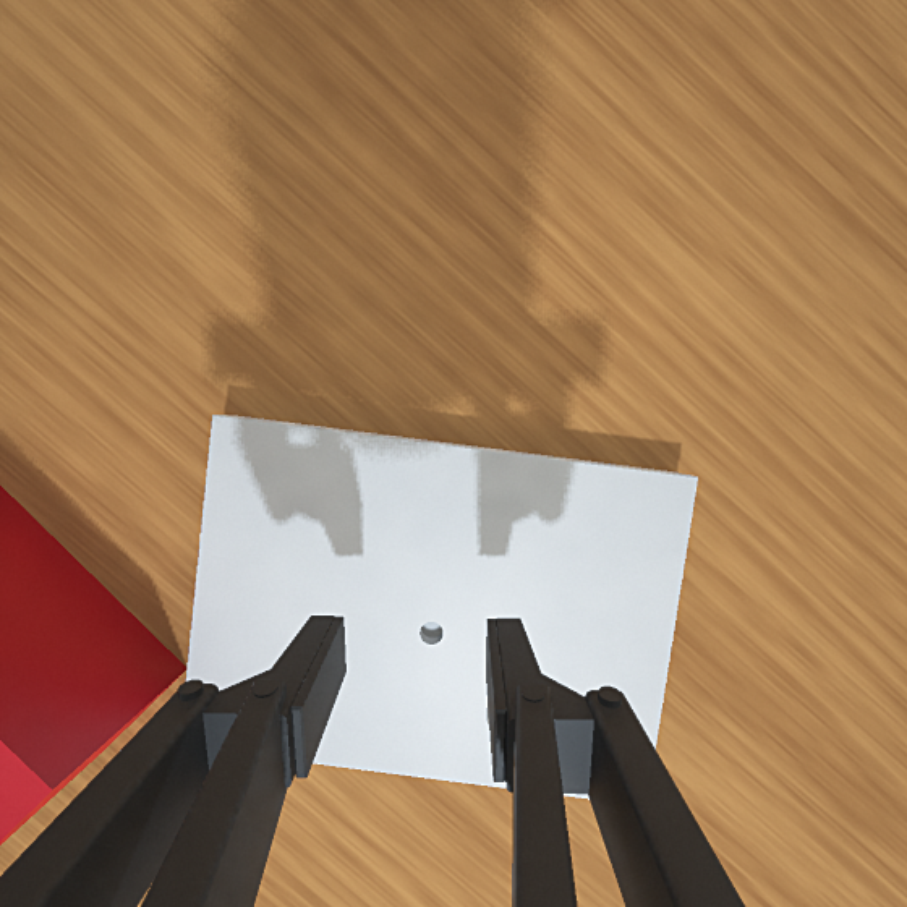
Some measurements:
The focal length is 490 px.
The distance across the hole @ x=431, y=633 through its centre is 0.008 m.
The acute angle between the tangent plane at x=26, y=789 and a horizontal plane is 0 deg.
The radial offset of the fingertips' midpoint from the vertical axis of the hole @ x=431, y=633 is 0.014 m.
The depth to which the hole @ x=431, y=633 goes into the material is 0.006 m.
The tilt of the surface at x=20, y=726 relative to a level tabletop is 90 deg.
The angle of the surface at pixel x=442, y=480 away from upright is 90 deg.
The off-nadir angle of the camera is 3 deg.
